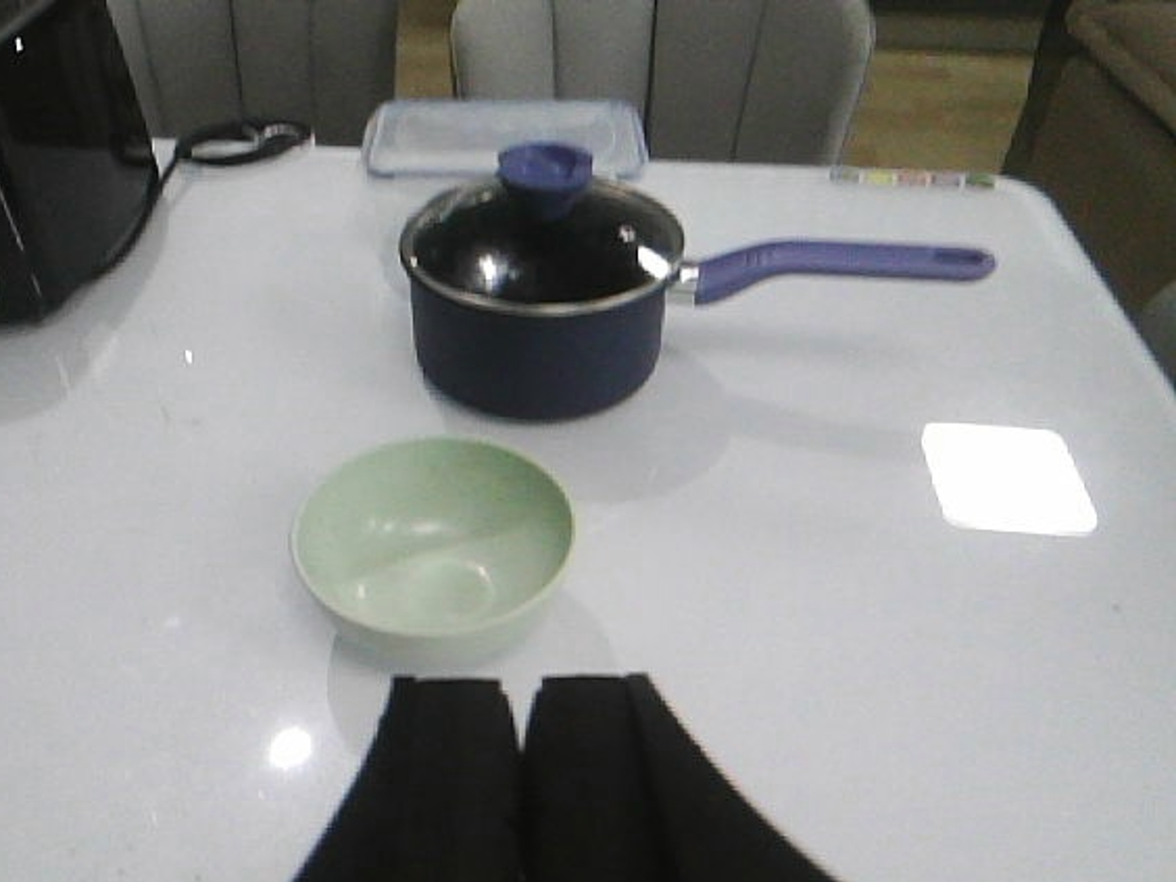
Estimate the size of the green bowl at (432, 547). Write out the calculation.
Real size ≈ 13.1 cm
Opposite edges: (292, 551), (570, 551)
Apparent size = 570 − 292 = 278 px
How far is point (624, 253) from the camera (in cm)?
60.5
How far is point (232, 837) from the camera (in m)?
0.432
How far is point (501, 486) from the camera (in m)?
0.540
